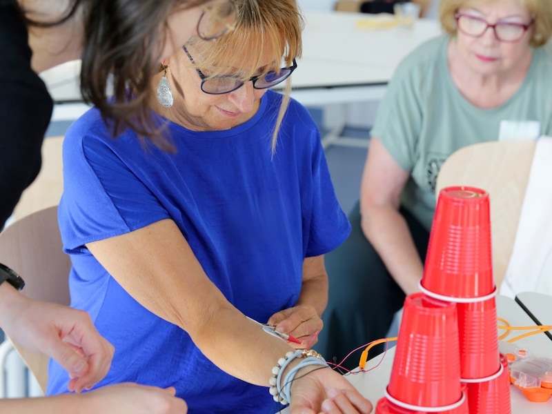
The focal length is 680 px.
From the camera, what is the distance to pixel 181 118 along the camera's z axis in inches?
49.7

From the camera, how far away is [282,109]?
4.52 feet

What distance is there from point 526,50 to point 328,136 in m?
2.74

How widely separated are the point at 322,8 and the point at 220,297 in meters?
4.61

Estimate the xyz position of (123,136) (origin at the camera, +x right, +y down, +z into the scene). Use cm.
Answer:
(-26, -12, 117)

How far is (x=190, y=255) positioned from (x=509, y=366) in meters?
0.54

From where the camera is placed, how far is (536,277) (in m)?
1.71

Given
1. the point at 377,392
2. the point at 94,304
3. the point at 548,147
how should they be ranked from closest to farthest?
the point at 377,392
the point at 94,304
the point at 548,147

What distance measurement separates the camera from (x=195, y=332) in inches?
45.4

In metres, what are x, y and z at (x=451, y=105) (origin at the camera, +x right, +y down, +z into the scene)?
(0.52, -0.30, 2.02)

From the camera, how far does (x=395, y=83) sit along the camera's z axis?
6.72 ft

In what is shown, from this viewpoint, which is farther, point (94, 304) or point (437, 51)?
point (437, 51)

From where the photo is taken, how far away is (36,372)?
1.43 metres

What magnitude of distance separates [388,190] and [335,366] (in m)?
1.00

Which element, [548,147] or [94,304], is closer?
[94,304]

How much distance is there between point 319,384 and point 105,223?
17.2 inches

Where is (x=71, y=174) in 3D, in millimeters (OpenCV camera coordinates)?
(-343, -55, 1146)

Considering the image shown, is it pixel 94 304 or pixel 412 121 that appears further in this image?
pixel 412 121

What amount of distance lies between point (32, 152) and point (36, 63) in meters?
0.11

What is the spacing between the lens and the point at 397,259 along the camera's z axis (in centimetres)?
194

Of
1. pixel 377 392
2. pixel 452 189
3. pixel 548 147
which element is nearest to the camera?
pixel 452 189

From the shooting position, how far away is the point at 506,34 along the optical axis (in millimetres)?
1854

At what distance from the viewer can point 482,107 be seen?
201 centimetres
